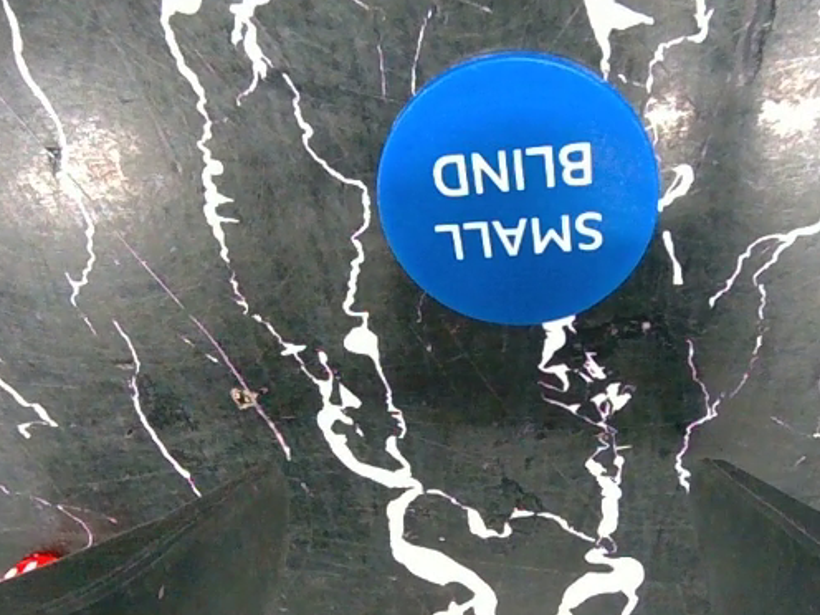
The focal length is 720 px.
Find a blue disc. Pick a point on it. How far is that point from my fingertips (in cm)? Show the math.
Where the fingertips would meet: pixel (462, 464), depth ≈ 14.9 cm
Blue disc: pixel (516, 169), depth ≈ 12.0 cm
Ahead = object depth - fingertip depth = 12.0 - 14.9 = -2.9 cm
Right of the fingertips ≈ 1.1 cm
Down from the fingertips ≈ -5.3 cm
Straight-line distance = √(ahead² + right² + down²) = √((-2.9)² + 1.1² + (-5.3)²) = 6.1 cm
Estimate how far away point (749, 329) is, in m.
0.141
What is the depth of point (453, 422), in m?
0.159
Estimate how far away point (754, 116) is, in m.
0.117
